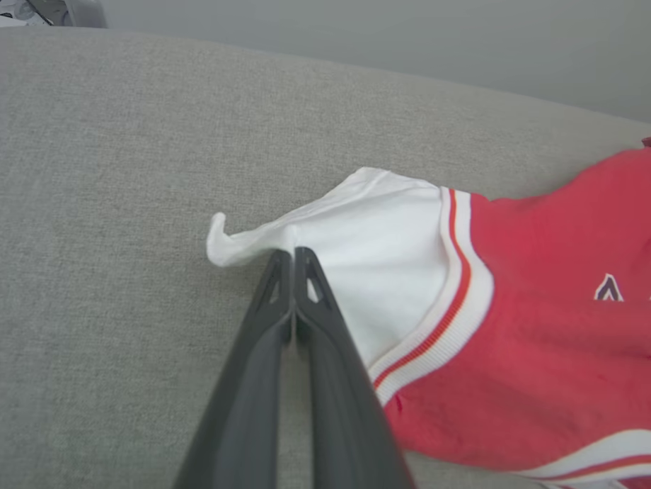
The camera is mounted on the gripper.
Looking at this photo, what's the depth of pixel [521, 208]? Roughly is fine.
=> 23 centimeters
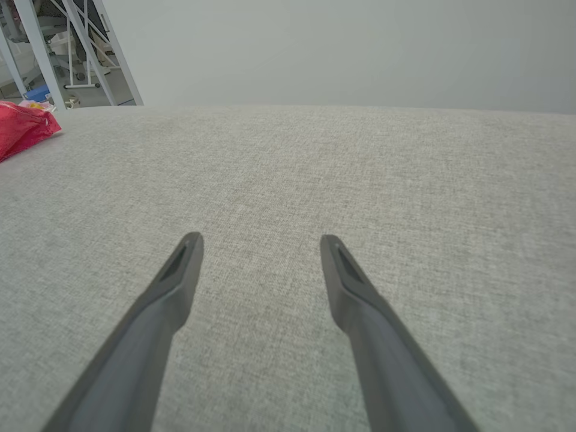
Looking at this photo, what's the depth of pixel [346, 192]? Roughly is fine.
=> 17 centimeters
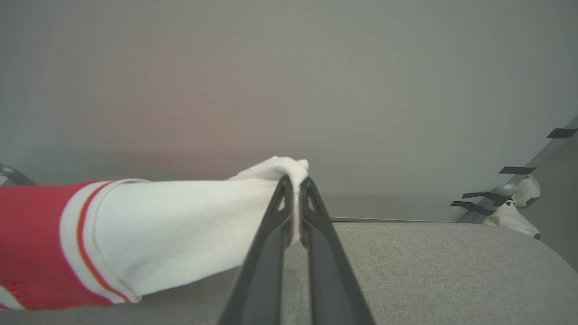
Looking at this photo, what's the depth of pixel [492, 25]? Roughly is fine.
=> 24 centimeters
